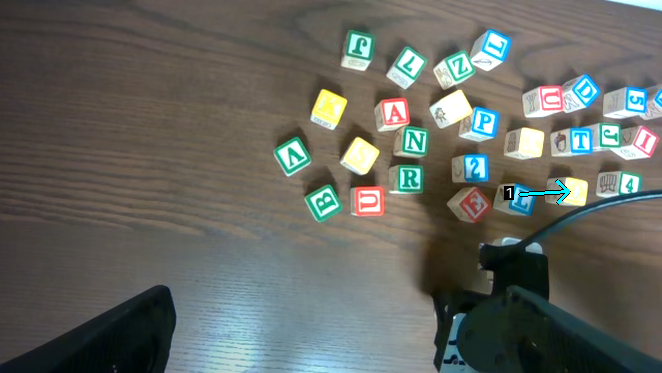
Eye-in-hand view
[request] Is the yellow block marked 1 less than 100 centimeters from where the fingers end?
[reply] yes
